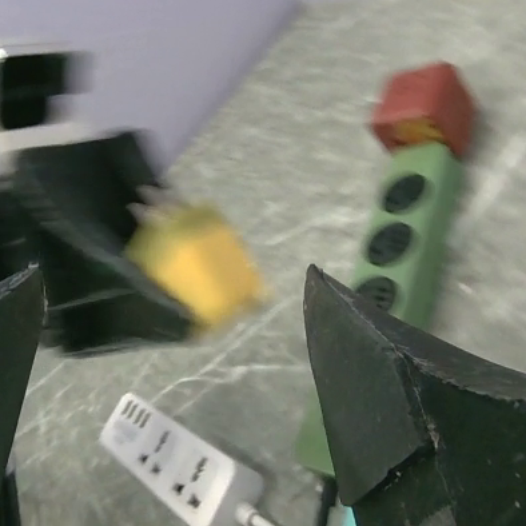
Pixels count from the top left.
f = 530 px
After the red cube at x=426, y=104 and the yellow plug trade places, the yellow plug ends up on which side of where it started in the image, left or right? Right
If the yellow plug were in the middle of the frame, which direction, right or left, would the camera turn to put the green power strip there instead? Right
Poking the red cube at x=426, y=104 so it moves toward the image's vertical centre line: right or left side? Right
If the green power strip were knocked straight sideways toward the closer of the photo's left and right edges, which edge would it head for, left or right? Right
If paint floods the photo upward from the bottom, does the red cube at x=426, y=104 stay clear of it longer than the yellow plug? Yes
To get the yellow plug sharp after focusing on the green power strip, would the focus have to move farther out? No
